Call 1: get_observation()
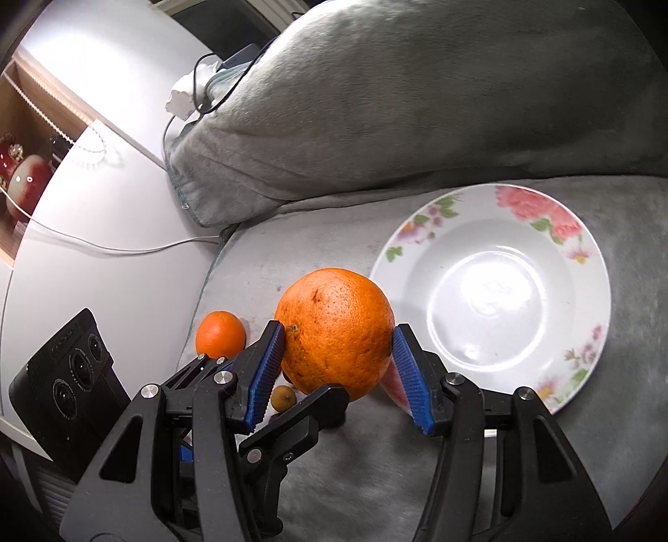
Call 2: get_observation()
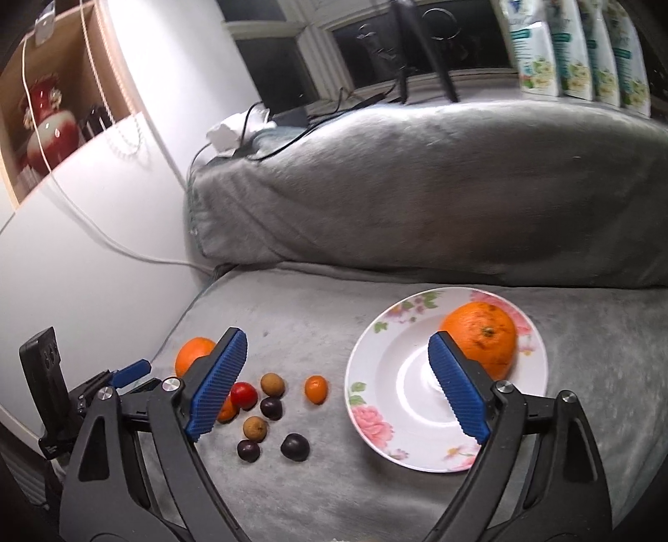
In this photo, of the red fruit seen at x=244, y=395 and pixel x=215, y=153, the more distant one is pixel x=215, y=153.
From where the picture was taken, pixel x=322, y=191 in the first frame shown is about 32.0 cm away.
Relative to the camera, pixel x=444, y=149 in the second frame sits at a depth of 18.6 cm.
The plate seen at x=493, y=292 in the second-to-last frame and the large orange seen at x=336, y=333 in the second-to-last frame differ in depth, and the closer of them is the large orange.
